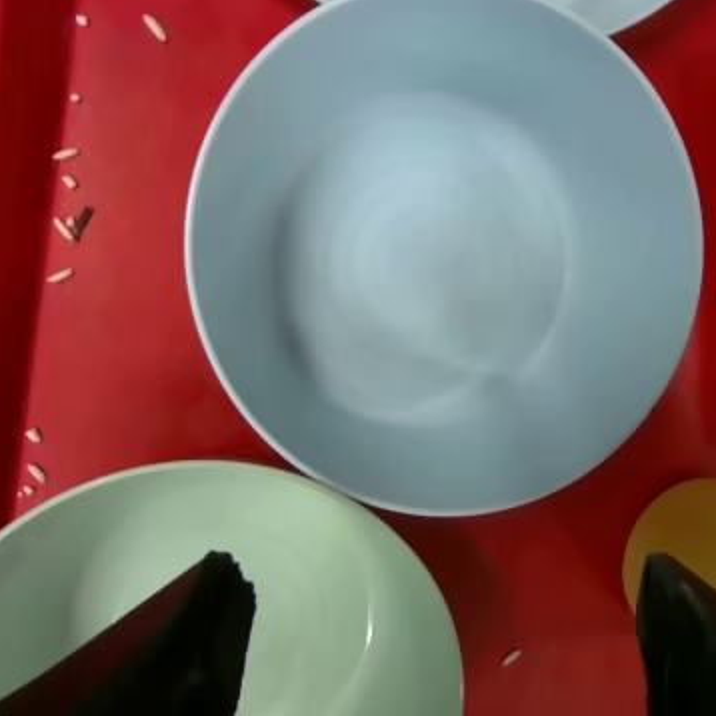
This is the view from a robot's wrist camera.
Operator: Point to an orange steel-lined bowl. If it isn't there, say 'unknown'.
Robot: unknown
Operator: I need the distance from the fingertips to the pale green bowl located at 311,585. [cm]
If it isn't there, say 'unknown'.
Robot: 10.9
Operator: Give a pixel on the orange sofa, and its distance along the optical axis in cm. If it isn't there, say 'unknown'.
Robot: unknown
